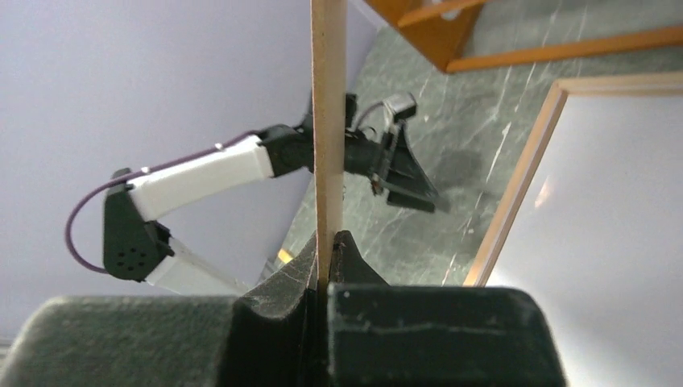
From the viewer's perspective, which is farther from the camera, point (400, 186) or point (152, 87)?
point (152, 87)

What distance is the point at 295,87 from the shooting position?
884mm

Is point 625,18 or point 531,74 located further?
point 531,74

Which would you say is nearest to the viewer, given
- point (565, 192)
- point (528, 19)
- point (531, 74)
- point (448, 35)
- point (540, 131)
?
point (565, 192)

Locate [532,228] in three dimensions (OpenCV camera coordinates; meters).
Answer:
(0.237, 0.047, 0.446)

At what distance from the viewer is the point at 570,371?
362mm

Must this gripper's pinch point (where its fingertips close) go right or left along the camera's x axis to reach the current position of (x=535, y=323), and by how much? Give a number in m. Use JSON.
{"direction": "right", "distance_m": 0.023}

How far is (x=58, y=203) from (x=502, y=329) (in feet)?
2.843

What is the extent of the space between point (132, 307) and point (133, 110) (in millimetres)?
817

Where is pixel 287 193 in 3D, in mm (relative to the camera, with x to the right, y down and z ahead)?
(-160, 5, 924)

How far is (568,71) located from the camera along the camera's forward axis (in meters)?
0.488

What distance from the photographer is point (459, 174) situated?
56.6 centimetres

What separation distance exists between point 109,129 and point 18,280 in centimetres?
33.4

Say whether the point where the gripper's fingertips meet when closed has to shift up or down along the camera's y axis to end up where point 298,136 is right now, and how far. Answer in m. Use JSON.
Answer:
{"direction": "up", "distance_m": 0.097}

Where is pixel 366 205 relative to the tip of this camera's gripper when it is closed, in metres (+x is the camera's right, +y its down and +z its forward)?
(0.045, 0.010, 0.568)

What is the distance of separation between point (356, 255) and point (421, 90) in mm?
671

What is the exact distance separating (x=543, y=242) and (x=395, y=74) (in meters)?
0.527

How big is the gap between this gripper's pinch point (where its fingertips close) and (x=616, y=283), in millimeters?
364

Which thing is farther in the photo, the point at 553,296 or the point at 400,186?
the point at 400,186

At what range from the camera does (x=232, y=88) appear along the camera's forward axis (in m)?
0.805

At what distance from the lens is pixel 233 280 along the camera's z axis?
22.60 inches

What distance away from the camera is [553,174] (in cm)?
45.1

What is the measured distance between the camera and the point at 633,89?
1.358 feet

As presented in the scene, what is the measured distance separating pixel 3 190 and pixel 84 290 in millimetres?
241

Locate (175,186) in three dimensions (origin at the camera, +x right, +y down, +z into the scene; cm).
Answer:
(-22.5, -0.7, 45.3)

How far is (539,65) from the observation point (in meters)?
0.529

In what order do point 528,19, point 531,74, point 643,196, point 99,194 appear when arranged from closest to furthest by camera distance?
point 643,196 → point 531,74 → point 528,19 → point 99,194
